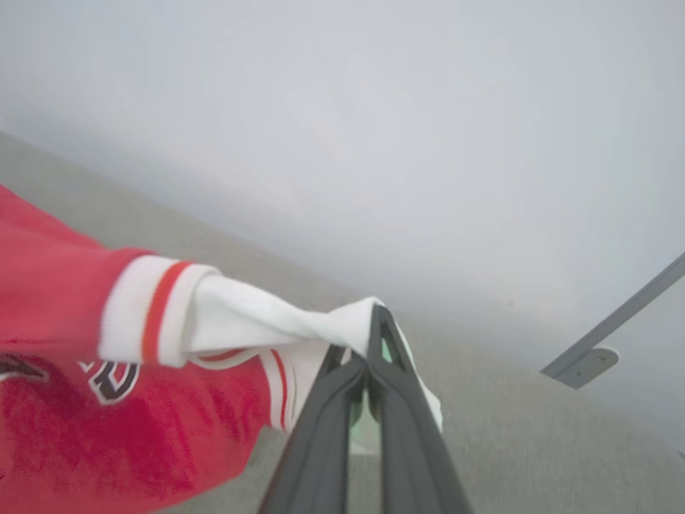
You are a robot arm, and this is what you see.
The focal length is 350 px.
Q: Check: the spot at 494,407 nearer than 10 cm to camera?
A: No
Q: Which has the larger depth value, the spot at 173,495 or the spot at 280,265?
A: The spot at 280,265
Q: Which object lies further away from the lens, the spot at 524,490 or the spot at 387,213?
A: The spot at 387,213
